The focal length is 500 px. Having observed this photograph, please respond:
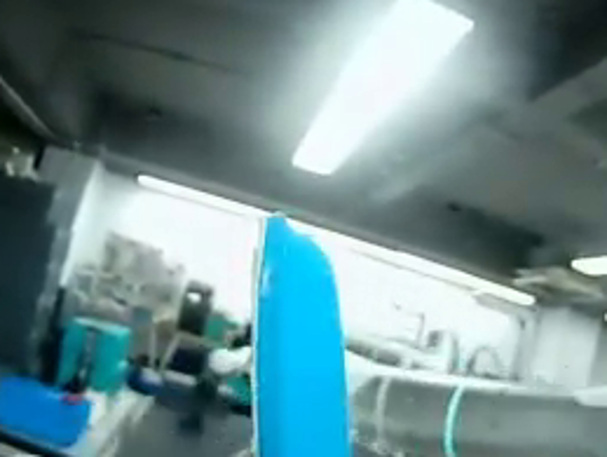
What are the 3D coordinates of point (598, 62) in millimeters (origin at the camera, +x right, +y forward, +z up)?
(1573, 2233, 941)

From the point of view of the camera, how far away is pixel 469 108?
12.101 feet

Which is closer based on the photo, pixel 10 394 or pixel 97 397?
pixel 10 394

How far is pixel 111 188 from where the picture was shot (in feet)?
21.34

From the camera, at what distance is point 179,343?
6003 millimetres

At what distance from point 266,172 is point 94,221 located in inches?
97.30

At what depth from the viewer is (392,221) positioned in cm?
626.6

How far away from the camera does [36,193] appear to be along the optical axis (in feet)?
5.41

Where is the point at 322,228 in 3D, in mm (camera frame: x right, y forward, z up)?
(239, 6322, 0)

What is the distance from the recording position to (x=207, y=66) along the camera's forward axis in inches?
178.11

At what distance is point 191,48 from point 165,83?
0.93 meters

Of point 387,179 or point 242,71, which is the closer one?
point 242,71

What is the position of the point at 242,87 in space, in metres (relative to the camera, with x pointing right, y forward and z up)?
(-0.609, 4.788, 1.407)

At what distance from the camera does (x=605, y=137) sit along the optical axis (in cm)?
306.1

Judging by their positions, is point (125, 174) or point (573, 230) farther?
point (125, 174)

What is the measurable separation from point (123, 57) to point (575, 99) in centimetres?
414.1

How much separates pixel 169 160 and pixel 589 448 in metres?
6.28

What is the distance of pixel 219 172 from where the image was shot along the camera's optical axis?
246.25 inches

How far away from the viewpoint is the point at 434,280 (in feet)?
20.90

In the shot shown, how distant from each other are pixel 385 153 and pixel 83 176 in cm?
401.3

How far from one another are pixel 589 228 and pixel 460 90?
328.2cm

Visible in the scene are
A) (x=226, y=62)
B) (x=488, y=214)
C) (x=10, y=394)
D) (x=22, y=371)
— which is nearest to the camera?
(x=10, y=394)

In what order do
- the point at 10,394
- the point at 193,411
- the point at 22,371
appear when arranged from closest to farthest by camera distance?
the point at 10,394 < the point at 22,371 < the point at 193,411
